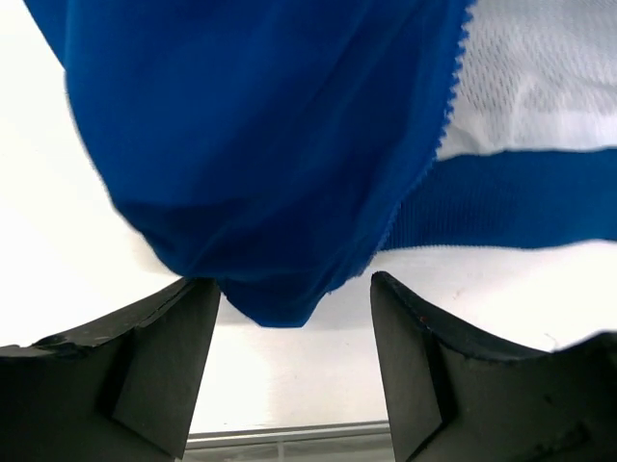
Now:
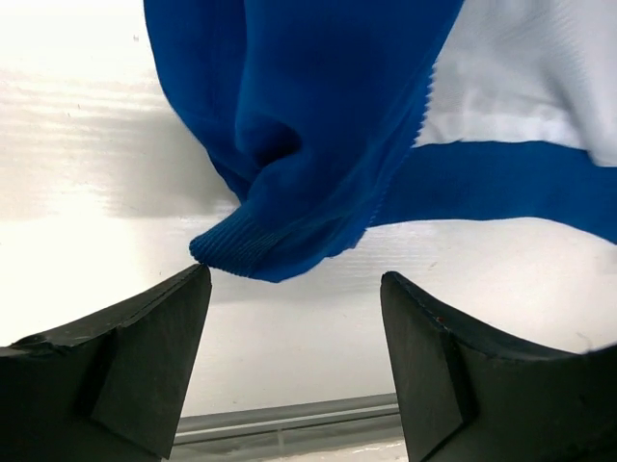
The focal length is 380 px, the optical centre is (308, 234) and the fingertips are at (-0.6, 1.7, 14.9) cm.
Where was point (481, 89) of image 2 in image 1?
[542, 79]
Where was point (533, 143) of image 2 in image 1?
[611, 153]
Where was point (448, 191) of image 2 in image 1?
[484, 215]
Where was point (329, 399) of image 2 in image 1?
[341, 422]
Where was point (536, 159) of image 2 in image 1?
[608, 171]
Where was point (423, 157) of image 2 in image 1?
[452, 172]
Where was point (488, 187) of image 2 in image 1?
[538, 210]
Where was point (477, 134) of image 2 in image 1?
[530, 140]
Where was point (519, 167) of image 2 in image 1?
[585, 185]
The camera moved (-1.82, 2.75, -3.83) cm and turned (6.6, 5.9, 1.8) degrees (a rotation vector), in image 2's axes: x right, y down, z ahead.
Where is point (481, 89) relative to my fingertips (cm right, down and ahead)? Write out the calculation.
In image 1: (542, 79)
Lens distortion: small
Without the rotation = (542, 79) rotated by (-6.6, -5.9, -1.8) degrees = (480, 129)
Disparity in y = 129 - 89 = 40 px
Pixels from centre = 129 - 234 = -105 px
Depth = (focal length · move down - pixels from centre · move ahead) / disparity = (380 · 2.75 - (-105) · (-3.83)) / 40 = (1045 - 402.15) / 40 = 642.85 / 40 = 16.1 cm
Right of the camera = (x - centre x) · depth / focal length = (481 - 308) · 16.1 / 380 = 7.3 cm
Down from the camera = (y - centre y) · depth / focal length = (89 - 234) · 16.1 / 380 = -6.1 cm
From the fingertips = (right, down, depth) - fingertips = (7.3, -6.1, 16.1) - (-0.6, 1.7, 14.9) = (7.9, -7.8, 1.2) cm
Between the fingers? no
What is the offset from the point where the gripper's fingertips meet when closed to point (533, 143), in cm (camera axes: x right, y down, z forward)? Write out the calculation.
In image 1: (611, 153)
Lens distortion: small
Without the rotation = (611, 153) rotated by (-6.6, -5.9, -1.8) degrees = (545, 194)
Disparity in y = 194 - 143 = 51 px
Pixels from centre = 194 - 234 = -40 px
Depth = (focal length · move down - pixels from centre · move ahead) / disparity = (380 · 2.75 - (-40) · (-3.83)) / 51 = (1045 - 153.2) / 51 = 891.8 / 51 = 17.5 cm
Right of the camera = (x - centre x) · depth / focal length = (533 - 308) · 17.5 / 380 = 10.4 cm
Down from the camera = (y - centre y) · depth / focal length = (143 - 234) · 17.5 / 380 = -4.2 cm
From the fingertips = (right, down, depth) - fingertips = (10.4, -4.2, 17.5) - (-0.6, 1.7, 14.9) = (11.0, -5.9, 2.6) cm
Between the fingers? no
